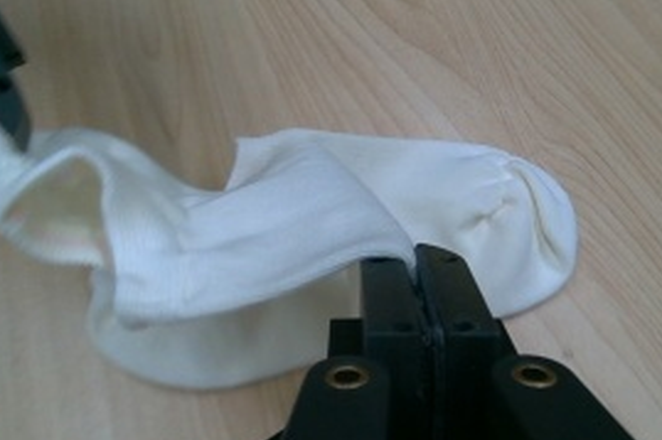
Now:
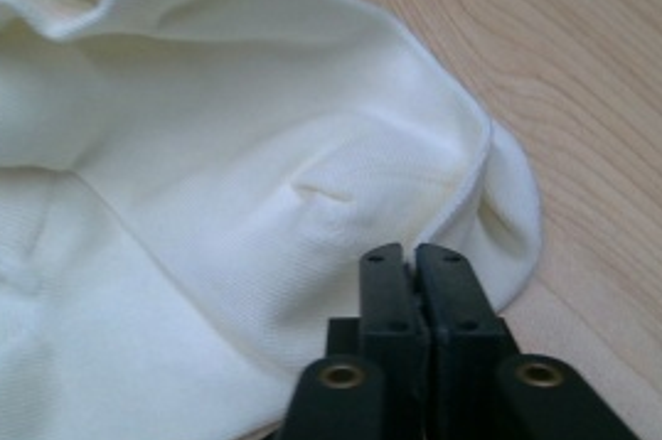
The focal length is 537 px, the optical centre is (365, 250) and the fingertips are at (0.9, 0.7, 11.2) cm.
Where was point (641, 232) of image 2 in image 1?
[626, 261]
